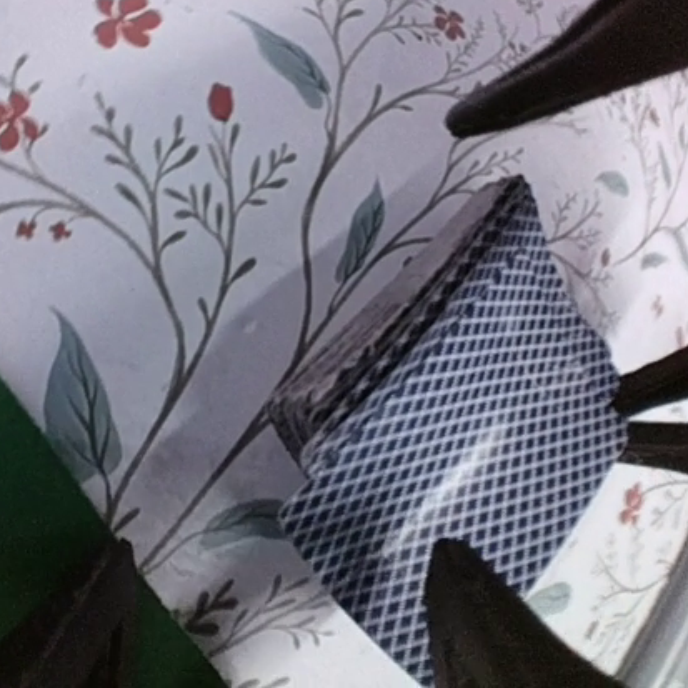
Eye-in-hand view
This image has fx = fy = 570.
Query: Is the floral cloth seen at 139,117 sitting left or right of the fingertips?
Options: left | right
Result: left
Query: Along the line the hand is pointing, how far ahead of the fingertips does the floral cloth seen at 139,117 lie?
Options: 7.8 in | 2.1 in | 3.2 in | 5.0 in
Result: 2.1 in
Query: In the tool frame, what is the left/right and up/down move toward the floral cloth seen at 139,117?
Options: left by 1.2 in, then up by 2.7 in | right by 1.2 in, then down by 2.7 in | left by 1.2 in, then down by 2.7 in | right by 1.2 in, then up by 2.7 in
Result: left by 1.2 in, then up by 2.7 in
